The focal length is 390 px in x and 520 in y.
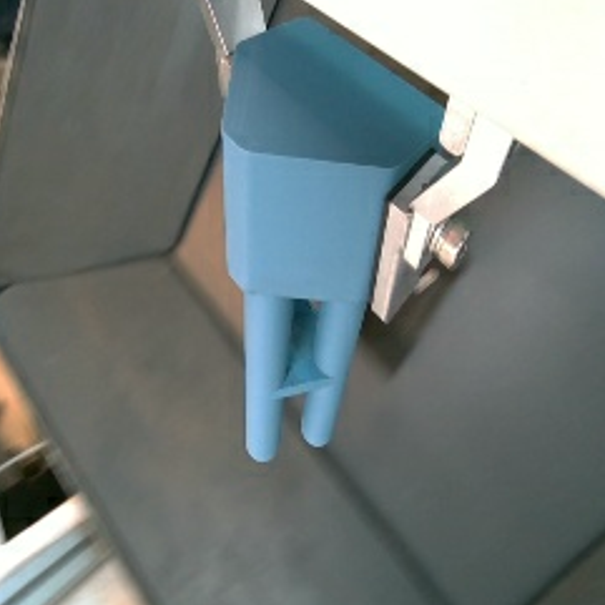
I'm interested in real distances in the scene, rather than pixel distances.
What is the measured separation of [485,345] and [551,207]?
10.8cm

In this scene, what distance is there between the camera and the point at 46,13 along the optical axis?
38.4cm

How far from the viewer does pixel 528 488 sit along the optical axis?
371 mm

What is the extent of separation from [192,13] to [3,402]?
138.4 cm

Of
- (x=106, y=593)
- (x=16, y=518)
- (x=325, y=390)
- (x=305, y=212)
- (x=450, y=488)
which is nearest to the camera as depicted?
(x=305, y=212)

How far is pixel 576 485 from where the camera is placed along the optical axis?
1.162 ft

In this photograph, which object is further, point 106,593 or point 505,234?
point 106,593

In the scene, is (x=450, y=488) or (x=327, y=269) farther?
(x=450, y=488)

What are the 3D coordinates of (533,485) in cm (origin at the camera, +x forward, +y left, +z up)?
(36.9, -21.9, -13.0)

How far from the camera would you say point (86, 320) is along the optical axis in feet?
1.58

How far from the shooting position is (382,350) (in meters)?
0.39

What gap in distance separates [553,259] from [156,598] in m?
0.45

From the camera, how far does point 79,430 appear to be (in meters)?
0.44

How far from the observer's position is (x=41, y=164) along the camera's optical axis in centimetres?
44.1

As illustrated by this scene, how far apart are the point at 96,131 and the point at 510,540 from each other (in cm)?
54.5

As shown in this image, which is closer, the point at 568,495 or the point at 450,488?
the point at 568,495

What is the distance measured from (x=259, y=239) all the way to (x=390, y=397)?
1.066 ft

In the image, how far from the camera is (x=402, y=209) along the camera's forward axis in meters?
0.11

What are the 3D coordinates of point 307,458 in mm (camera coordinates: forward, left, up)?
(449, -6, -133)

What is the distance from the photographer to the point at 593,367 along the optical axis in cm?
33.8

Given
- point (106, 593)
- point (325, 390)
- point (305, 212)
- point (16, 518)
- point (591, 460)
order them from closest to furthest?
point (305, 212), point (325, 390), point (591, 460), point (106, 593), point (16, 518)

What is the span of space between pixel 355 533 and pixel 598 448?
23.9 centimetres

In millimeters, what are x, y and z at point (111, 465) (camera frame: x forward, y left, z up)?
(430, 210, -135)
